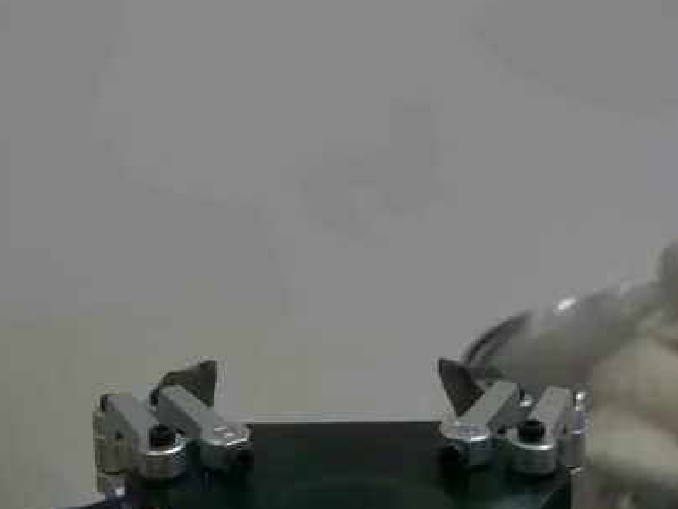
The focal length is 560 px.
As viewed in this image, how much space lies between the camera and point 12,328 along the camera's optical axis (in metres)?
0.570

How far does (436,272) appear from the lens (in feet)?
2.053

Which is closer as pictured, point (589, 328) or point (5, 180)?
point (589, 328)

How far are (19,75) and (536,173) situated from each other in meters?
0.560

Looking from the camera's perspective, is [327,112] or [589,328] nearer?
[589,328]

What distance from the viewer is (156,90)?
564mm

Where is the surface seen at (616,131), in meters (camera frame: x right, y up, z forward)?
(0.306, 0.137, 0.633)

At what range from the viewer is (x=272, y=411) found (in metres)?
0.617

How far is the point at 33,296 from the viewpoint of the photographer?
57.0 centimetres

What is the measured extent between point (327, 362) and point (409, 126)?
0.890ft

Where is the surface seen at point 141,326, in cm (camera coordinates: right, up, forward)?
(-21.4, -7.7, 58.9)

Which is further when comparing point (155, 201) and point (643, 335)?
point (155, 201)

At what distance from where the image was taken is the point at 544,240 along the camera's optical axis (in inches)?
25.10

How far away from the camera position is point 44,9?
1.766 ft

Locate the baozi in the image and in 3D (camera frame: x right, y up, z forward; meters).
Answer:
(651, 389), at (0.195, -0.084, 0.363)

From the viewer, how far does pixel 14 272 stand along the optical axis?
565mm

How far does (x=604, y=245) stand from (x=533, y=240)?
8.4cm

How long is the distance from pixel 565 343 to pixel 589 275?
271 mm
